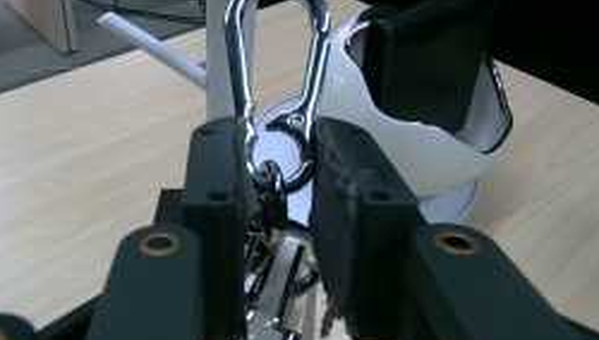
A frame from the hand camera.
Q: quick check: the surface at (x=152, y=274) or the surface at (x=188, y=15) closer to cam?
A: The surface at (x=152, y=274).
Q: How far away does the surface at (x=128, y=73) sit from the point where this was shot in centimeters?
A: 47 centimetres.
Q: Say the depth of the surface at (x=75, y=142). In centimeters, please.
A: 39 centimetres.
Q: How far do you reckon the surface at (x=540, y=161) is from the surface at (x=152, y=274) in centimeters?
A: 43 centimetres.
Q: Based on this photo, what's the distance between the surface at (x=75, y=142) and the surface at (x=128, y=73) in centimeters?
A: 11 centimetres.
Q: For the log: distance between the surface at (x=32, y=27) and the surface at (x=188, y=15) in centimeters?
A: 61 centimetres.
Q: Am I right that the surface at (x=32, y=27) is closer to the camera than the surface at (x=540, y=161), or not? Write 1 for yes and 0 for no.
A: 0
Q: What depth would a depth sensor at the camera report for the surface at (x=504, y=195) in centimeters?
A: 40 centimetres.
